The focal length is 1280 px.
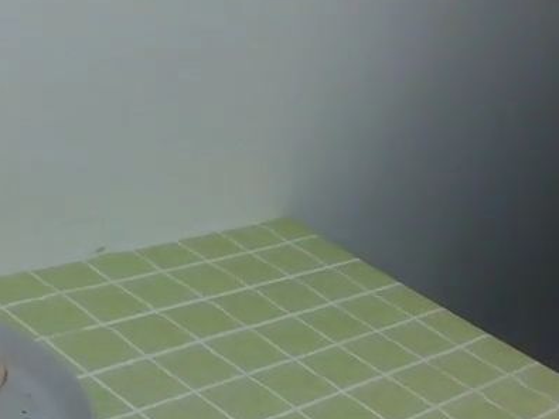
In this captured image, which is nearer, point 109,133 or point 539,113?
point 109,133

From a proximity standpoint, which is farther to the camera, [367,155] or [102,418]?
[367,155]

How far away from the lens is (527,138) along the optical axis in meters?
1.32

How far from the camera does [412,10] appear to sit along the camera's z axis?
3.454 ft

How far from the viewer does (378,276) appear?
1.05 m

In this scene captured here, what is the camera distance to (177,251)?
987 millimetres

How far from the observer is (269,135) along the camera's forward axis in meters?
0.98

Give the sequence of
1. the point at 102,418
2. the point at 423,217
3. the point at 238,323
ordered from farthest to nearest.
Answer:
the point at 423,217, the point at 238,323, the point at 102,418

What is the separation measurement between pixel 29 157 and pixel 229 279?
24.1 cm

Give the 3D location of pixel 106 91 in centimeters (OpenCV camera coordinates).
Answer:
(-11.1, -7.6, 81.7)

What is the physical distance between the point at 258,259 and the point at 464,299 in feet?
1.36

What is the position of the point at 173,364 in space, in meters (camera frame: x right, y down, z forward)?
(-0.068, 0.100, 0.816)

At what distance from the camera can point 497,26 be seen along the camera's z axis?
116.9cm

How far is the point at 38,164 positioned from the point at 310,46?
260 millimetres

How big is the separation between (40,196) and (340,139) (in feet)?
1.06

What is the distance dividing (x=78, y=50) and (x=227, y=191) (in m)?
0.22

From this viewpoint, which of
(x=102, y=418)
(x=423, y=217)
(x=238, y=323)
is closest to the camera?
(x=102, y=418)

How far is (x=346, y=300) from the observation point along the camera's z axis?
3.302ft

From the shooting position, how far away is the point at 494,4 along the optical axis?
1.15 metres

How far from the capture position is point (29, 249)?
2.702 ft

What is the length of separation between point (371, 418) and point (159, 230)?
0.694ft

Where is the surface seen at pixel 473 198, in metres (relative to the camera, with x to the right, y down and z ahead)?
(0.189, -0.010, 1.284)

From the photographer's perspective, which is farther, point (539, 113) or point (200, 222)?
point (539, 113)
